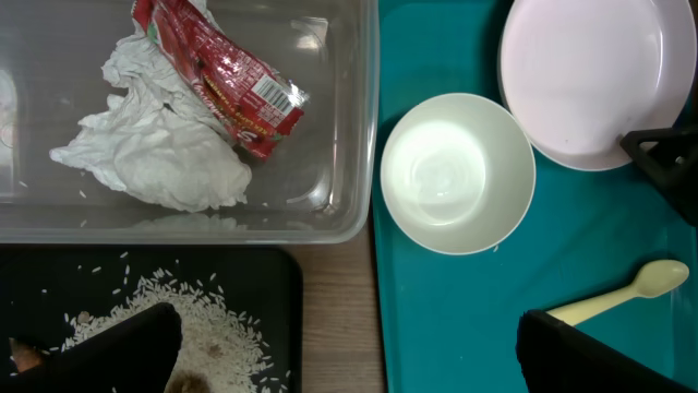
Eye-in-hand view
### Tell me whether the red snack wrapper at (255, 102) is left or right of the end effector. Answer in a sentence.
The red snack wrapper at (255, 102) is positioned to the gripper's left.

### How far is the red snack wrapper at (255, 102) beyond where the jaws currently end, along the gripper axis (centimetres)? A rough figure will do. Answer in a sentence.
Depth-wise, along the approach, the red snack wrapper at (255, 102) lies in front of the fingers by 20 centimetres.

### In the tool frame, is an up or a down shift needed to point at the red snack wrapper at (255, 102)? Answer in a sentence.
For pointing at the red snack wrapper at (255, 102), the required vertical shift in the gripper's own frame is up.

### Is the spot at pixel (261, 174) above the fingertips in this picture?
Yes.

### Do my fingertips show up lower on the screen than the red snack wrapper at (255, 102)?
Yes.

